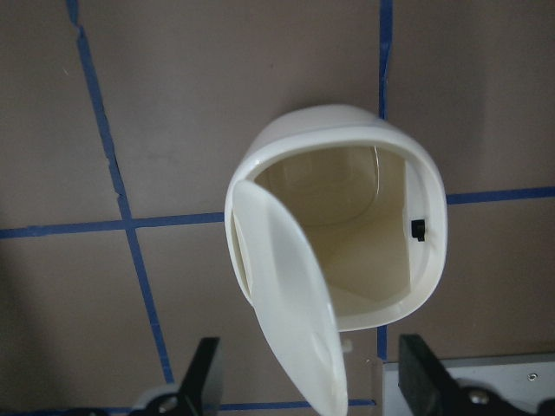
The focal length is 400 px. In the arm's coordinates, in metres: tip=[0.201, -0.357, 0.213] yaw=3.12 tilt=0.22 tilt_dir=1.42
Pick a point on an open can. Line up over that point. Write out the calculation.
Open can: pixel (363, 233)
Where the gripper would land: (306, 307)
Error right in the picture ≈ 0.055 m
Error up in the picture ≈ -0.026 m, after correcting for the viewing angle (in raw pixels, the point is above the landing spot)
Picture right, in the arm's axes = (cos(yaw), sin(yaw)) = (cos(3.12), sin(3.12)) = (-1.000, 0.022)
Picture up, in the arm's axes = (-sin(yaw), cos(yaw)) = (-0.022, -1.000)
Move = error right × picture right + error up × picture up = 0.055 × (-1.000, 0.022) + (-0.026) × (-0.022, -1.000) = (-0.054, 0.027) m
Target = tip + move = (0.201, -0.357) + (-0.054, 0.027) = (0.147, -0.330) m
Distance to move = √((-0.054)² + 0.027²) = 0.060 m
Lined up before the move (within 0.02 m)? 0.060 ≥ 0.02, so no
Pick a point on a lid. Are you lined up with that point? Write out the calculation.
Lid: pixel (291, 303)
Where the gripper would land: (306, 307)
Error right in the picture ≈ -0.007 m
Error up in the picture ≈ -0.005 m
Picture right, in the arm's axes = (cos(yaw), sin(yaw)) = (cos(3.12), sin(3.12)) = (-1.000, 0.022)
Picture up, in the arm's axes = (-sin(yaw), cos(yaw)) = (-0.022, -1.000)
Move = error right × picture right + error up × picture up = -0.007 × (-1.000, 0.022) + (-0.005) × (-0.022, -1.000) = (0.007, 0.005) m
Target = tip + move = (0.201, -0.357) + (0.007, 0.005) = (0.208, -0.352) m
Distance to move = √(0.007² + 0.005²) = 0.009 m
Lined up (within 0.02 m)? 0.009 < 0.02, so yes
